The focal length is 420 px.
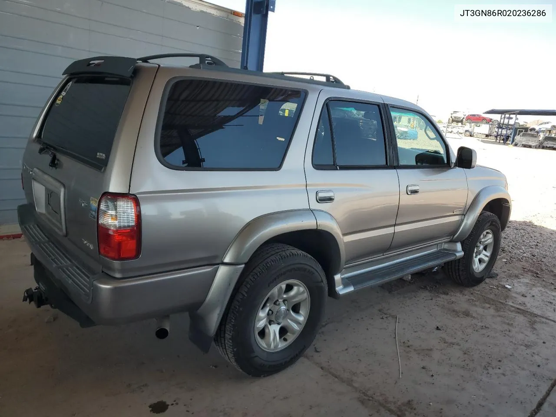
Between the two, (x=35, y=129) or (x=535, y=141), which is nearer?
(x=35, y=129)

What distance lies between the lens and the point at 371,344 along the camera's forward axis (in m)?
3.38

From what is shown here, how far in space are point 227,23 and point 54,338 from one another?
17.3 feet

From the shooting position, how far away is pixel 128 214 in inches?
80.8

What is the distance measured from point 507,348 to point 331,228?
1.94 meters

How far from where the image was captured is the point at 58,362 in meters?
2.83

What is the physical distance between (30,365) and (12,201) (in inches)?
129

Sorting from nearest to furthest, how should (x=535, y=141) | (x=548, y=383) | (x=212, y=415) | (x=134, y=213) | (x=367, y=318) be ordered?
1. (x=134, y=213)
2. (x=212, y=415)
3. (x=548, y=383)
4. (x=367, y=318)
5. (x=535, y=141)

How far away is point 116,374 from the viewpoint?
2.77m

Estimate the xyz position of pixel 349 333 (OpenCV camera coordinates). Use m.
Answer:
(0.60, 1.05, 3.54)

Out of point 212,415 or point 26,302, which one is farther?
point 26,302

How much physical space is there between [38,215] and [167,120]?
51.5 inches

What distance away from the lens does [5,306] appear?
3.46 meters

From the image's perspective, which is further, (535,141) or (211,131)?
(535,141)

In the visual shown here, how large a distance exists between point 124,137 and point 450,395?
2.62 meters

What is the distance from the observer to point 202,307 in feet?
7.92

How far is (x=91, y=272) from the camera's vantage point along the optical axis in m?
2.23

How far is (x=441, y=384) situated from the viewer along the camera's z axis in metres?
2.94

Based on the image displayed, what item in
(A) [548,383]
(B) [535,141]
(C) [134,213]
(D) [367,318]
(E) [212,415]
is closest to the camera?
(C) [134,213]

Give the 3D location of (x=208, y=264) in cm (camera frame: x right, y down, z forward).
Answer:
(-39, 31, 236)

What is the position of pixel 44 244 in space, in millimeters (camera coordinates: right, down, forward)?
(-1484, 228, 2676)

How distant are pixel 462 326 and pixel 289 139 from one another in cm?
245

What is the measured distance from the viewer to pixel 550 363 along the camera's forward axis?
3316 mm
